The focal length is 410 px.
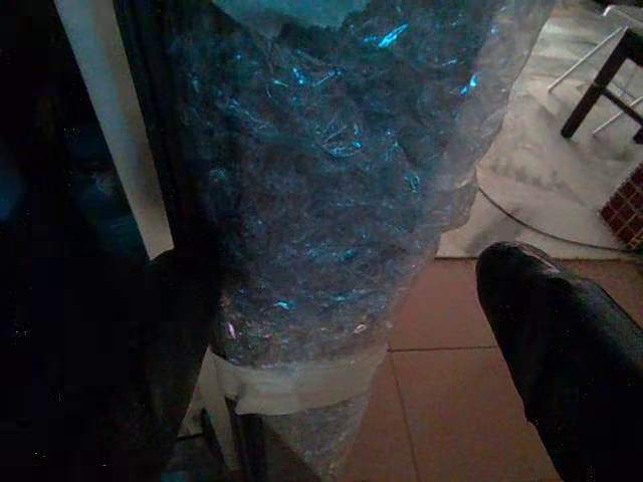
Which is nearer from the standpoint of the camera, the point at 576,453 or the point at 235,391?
the point at 576,453

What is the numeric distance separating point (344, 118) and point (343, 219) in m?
0.023

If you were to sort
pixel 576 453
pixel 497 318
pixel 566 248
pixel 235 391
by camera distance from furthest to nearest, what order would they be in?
pixel 566 248 → pixel 235 391 → pixel 497 318 → pixel 576 453

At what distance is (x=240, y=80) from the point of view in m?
0.071

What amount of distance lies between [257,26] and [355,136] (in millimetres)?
25

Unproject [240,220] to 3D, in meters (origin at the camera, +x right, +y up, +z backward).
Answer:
(-0.019, 0.005, -0.091)

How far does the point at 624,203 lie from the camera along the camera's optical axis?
3.627ft

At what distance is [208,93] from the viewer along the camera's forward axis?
0.242ft

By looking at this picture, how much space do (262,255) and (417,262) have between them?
0.160 feet

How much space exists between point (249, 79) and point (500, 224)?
114.3cm

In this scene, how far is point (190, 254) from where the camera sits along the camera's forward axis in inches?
3.44

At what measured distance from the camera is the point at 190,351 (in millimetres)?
78

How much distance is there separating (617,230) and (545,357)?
1310 mm

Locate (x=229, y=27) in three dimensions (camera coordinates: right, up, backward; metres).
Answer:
(-0.016, 0.036, -0.067)

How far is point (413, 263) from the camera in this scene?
119 mm

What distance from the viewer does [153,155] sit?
0.084 meters

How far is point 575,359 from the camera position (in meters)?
0.066

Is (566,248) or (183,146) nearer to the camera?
(183,146)

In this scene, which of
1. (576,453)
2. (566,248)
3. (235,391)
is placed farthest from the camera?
(566,248)

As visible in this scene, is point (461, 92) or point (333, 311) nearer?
point (461, 92)

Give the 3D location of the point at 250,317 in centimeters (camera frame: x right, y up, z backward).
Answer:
(-2.0, -2.0, -11.1)

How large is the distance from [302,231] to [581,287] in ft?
0.180

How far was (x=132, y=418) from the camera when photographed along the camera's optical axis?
59mm
